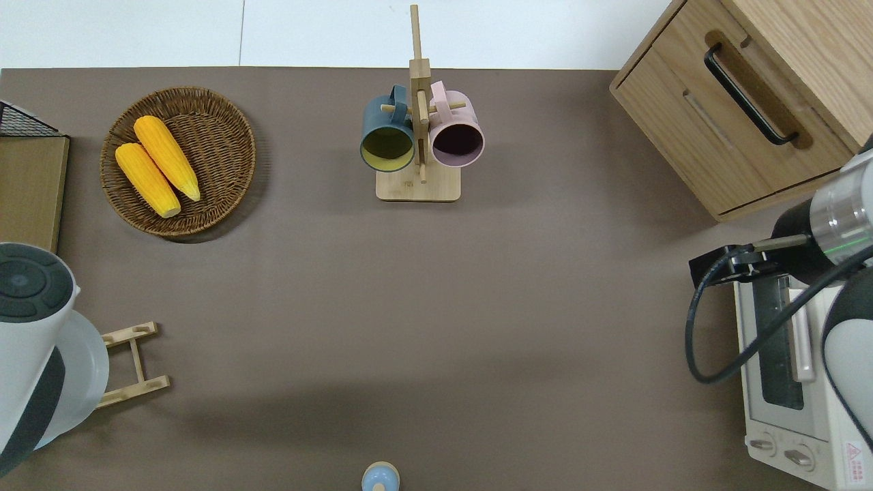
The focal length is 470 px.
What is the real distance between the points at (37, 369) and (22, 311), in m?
0.054
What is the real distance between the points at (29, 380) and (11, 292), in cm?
6.9
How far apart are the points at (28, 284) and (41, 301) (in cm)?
1.6
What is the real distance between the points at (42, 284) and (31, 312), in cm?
2.4
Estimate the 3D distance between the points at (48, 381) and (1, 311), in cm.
7.2
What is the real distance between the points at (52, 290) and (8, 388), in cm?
7.3
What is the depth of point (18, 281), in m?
0.349
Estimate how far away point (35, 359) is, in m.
0.357
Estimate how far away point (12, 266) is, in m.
0.351
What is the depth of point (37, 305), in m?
0.350
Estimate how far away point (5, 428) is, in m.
0.337
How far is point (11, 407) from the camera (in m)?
0.341
